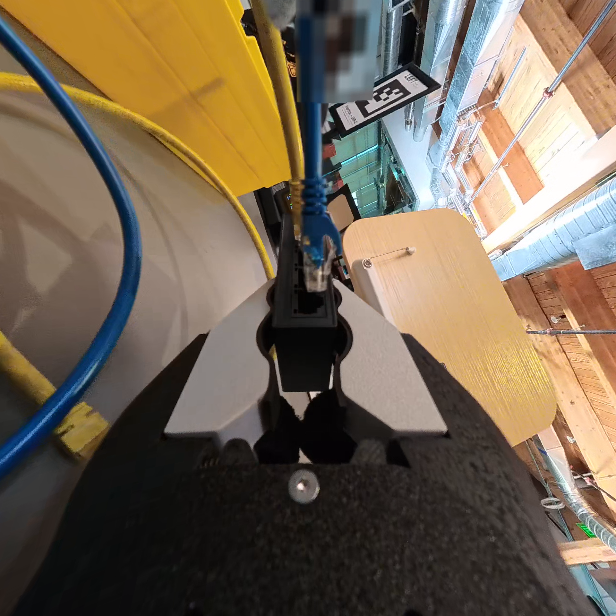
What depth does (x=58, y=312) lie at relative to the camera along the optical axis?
0.10m

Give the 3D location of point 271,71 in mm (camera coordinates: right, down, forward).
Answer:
(-12, -75, 81)

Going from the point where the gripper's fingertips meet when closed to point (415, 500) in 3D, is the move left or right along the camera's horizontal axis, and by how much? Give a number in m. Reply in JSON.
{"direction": "right", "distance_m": 0.021}

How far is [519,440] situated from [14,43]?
1.645ft

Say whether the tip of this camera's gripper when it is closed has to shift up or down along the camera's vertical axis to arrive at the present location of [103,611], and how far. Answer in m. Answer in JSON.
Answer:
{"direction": "down", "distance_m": 0.058}

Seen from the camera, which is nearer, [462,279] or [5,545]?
[5,545]

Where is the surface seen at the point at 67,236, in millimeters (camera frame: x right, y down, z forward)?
(-111, -33, 120)

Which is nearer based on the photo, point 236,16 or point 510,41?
point 236,16

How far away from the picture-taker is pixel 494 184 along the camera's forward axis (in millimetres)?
4358

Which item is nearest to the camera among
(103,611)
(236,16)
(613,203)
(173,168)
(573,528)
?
(103,611)

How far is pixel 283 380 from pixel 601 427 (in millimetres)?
6258

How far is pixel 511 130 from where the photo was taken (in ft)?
11.77

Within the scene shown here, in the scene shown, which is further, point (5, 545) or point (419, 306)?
point (419, 306)

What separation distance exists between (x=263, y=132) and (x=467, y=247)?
1.104 ft

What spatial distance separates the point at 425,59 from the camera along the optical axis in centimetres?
366.3

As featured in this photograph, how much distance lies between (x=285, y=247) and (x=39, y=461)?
116 millimetres

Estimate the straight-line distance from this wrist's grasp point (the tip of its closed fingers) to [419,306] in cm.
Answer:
25.0

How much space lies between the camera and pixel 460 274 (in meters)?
0.38

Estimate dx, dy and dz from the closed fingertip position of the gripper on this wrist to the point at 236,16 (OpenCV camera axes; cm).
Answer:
(-8.5, -33.4, 15.6)

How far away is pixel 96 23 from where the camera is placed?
14.1 cm

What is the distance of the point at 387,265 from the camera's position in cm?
35.7

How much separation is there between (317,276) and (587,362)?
560.8 cm

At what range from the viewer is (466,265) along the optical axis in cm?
38.9

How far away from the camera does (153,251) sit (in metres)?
0.17

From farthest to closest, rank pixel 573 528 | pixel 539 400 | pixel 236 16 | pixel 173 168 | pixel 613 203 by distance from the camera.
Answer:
1. pixel 573 528
2. pixel 613 203
3. pixel 539 400
4. pixel 236 16
5. pixel 173 168

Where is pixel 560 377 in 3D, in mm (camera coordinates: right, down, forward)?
(4128, 1141, 4227)

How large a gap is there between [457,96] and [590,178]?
6.947ft
